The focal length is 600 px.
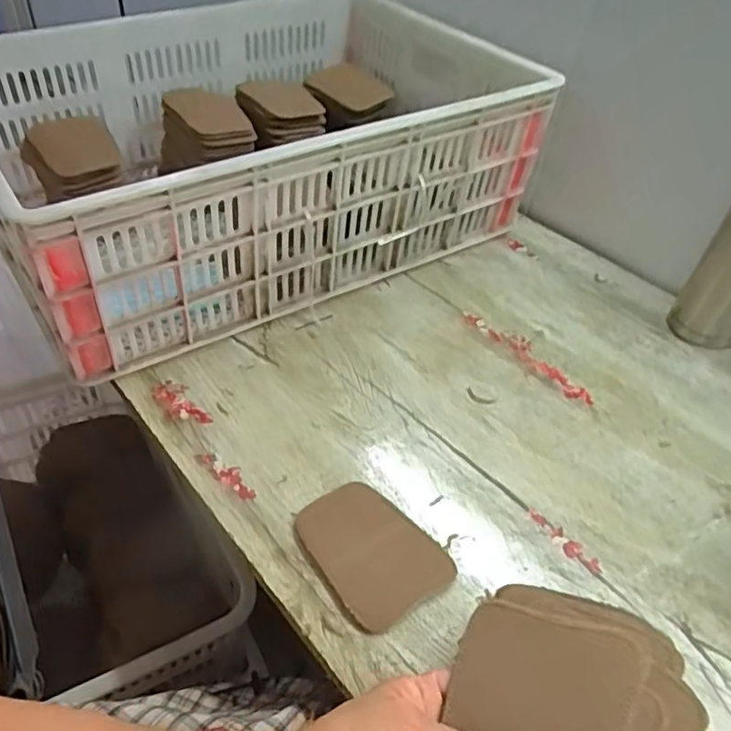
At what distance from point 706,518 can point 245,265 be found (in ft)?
1.55

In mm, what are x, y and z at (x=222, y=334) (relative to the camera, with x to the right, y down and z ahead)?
(-156, -30, 639)

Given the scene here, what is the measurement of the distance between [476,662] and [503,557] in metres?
0.16

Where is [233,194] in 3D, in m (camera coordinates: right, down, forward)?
(-0.121, -0.149, 0.544)

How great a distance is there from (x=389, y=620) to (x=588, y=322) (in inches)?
17.30

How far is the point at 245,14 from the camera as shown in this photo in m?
0.88

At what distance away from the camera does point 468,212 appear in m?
0.79

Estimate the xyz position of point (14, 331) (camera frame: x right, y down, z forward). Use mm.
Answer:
(-929, -85, 1510)

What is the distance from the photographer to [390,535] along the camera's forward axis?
0.48 m

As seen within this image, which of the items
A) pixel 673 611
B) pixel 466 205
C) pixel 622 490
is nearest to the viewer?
pixel 673 611

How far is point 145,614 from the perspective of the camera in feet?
2.06

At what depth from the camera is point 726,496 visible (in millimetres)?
558

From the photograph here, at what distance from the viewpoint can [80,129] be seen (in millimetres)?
764

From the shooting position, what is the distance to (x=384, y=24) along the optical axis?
871 mm

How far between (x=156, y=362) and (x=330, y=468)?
216 mm

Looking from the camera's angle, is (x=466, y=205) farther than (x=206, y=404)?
Yes

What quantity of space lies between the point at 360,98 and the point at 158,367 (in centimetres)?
54.2

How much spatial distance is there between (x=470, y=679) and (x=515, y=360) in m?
0.40

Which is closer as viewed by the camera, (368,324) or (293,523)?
(293,523)

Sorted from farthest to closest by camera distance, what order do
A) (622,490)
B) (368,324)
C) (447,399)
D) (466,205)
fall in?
(466,205)
(368,324)
(447,399)
(622,490)

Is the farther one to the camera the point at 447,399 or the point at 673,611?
the point at 447,399

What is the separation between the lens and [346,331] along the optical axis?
67.4 cm

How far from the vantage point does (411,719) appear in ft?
0.92
